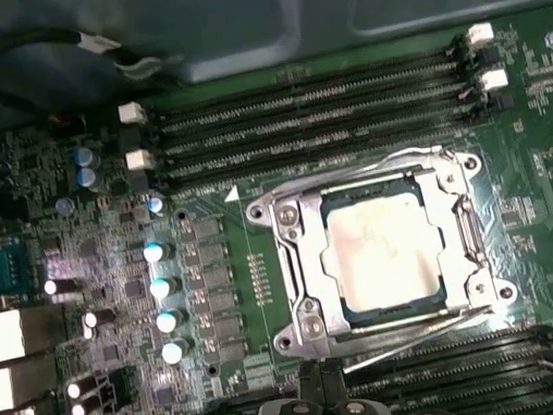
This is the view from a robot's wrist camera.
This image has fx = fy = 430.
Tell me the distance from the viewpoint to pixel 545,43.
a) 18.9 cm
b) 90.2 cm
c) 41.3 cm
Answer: a) 18.9 cm
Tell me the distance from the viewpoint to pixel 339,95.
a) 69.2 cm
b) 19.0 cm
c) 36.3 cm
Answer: b) 19.0 cm
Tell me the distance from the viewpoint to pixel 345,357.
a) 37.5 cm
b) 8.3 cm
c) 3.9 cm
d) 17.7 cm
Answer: d) 17.7 cm
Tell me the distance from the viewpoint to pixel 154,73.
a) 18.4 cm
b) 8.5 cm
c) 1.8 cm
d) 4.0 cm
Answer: a) 18.4 cm
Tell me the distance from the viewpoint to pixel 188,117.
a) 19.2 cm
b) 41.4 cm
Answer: a) 19.2 cm
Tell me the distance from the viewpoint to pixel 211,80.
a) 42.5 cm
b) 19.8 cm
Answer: b) 19.8 cm
